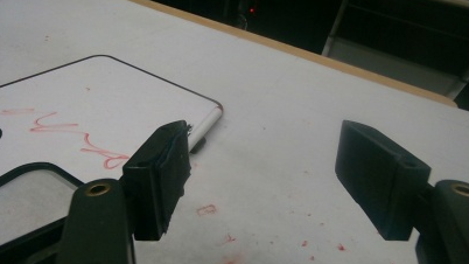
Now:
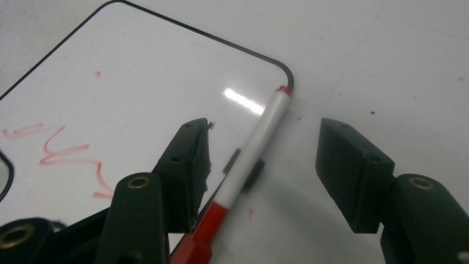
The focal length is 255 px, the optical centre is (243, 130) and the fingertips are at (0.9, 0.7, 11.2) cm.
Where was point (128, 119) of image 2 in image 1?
[113, 114]
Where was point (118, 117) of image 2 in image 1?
[104, 112]
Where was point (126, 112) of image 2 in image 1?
[111, 111]
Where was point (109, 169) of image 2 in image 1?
[95, 137]
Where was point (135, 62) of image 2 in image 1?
[119, 87]
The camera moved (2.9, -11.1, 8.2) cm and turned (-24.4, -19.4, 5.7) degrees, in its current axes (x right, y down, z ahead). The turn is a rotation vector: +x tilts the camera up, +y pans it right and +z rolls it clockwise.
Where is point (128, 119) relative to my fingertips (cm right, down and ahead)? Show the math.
Same point in image 1: (113, 114)
Lens distortion: small
Without the rotation = (113, 114) rotated by (24.4, 19.4, -5.7) degrees = (195, 12)
Shift in y = 12 − 119 = -107 px
Pixels from centre = 12 − 130 = -118 px
Depth = (focal length × move down − pixels from centre × move ahead) / shift = (255 × (-11.1) − (-118) × 8.2) / (-107) = (-2830.5 − (-967.6)) / (-107) = -1862.9 / (-107) = 17.4 cm
Right of the camera = (x − centre x) × depth / focal length = (128 − 243) × 17.4 / 255 = -7.8 cm
Down from the camera = (y − centre y) × depth / focal length = (119 − 130) × 17.4 / 255 = -0.8 cm
Offset = (right, down, depth) − fingertips = (-7.8, -0.8, 17.4) − (0.9, 0.7, 11.2) = (-8.7, -1.5, 6.2) cm
Between the fingers? no
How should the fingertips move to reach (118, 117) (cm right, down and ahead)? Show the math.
Same point in image 1: (104, 112)
Lens distortion: small
Without the rotation = (104, 112) rotated by (24.4, 19.4, -5.7) degrees = (187, 11)
Shift in y = 11 − 117 = -106 px
Pixels from centre = 11 − 130 = -119 px
Depth = (focal length × move down − pixels from centre × move ahead) / shift = (255 × (-11.1) − (-119) × 8.2) / (-106) = (-2830.5 − (-975.8)) / (-106) = -1854.7 / (-106) = 17.5 cm
Right of the camera = (x − centre x) × depth / focal length = (118 − 243) × 17.5 / 255 = -8.6 cm
Down from the camera = (y − centre y) × depth / focal length = (117 − 130) × 17.5 / 255 = -0.9 cm
Offset = (right, down, depth) − fingertips = (-8.6, -0.9, 17.5) − (0.9, 0.7, 11.2) = (-9.5, -1.6, 6.3) cm
Between the fingers? no
